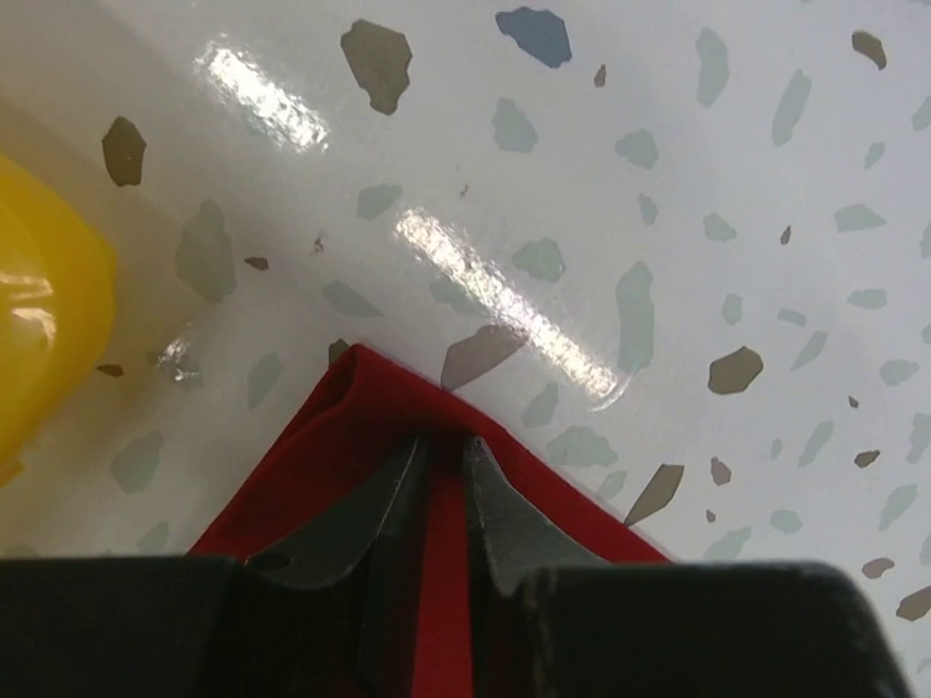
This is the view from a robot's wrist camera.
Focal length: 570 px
Q: which way to nudge the arm for the red cloth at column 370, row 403, left or right
A: left
Q: Tell me the along-axis distance from the gripper's tips to the red cloth.
A: approx. 0.5 centimetres
